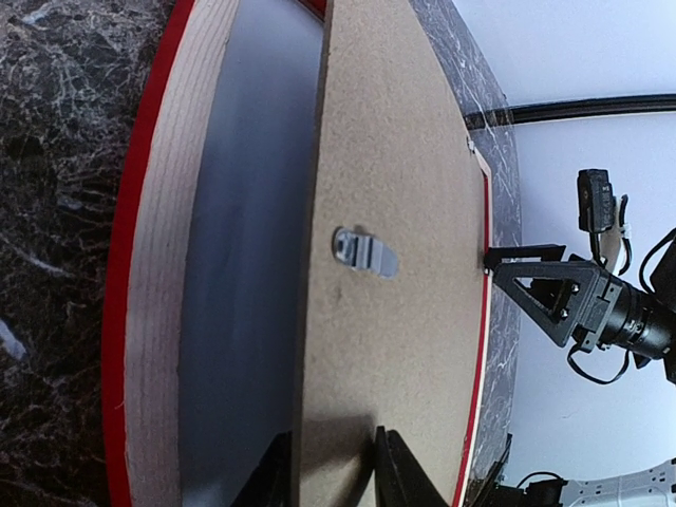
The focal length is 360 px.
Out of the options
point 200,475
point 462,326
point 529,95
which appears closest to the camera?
point 200,475

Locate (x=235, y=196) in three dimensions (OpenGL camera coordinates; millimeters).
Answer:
(-32, 20, -120)

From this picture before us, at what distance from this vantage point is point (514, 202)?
1.924 feet

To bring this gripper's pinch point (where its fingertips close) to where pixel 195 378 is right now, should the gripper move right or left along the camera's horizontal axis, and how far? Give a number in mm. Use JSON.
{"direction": "left", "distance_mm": 44}

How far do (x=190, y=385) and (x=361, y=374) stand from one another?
5.4 cm

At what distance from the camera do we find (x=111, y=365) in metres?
0.084

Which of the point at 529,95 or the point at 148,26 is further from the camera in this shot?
the point at 529,95

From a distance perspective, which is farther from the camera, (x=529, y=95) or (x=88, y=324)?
(x=529, y=95)

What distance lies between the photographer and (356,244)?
0.287 ft

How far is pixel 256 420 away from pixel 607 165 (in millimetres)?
824

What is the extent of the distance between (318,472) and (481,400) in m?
0.399

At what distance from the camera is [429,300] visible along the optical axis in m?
0.153

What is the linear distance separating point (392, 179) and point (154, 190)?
0.239ft

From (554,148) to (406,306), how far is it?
771 mm

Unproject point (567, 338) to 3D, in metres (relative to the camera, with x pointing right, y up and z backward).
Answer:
(0.182, -0.064, -0.230)

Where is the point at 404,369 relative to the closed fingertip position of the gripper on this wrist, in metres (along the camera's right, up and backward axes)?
(0.024, 0.013, -0.031)

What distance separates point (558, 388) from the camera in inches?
24.49

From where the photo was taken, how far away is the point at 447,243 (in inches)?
7.23

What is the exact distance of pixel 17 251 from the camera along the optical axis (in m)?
0.067

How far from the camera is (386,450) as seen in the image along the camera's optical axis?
0.258 ft

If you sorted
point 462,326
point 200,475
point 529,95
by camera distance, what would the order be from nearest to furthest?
1. point 200,475
2. point 462,326
3. point 529,95

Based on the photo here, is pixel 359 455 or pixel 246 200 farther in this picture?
pixel 246 200

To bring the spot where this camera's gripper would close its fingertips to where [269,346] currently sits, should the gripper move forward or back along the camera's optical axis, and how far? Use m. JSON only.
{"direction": "forward", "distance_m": 0.039}

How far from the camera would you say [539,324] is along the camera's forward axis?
0.244m

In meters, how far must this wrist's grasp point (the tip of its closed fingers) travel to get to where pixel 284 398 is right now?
0.048

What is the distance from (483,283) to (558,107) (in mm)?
600

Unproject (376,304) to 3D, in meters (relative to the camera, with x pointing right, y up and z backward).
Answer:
(0.013, -0.014, -0.100)
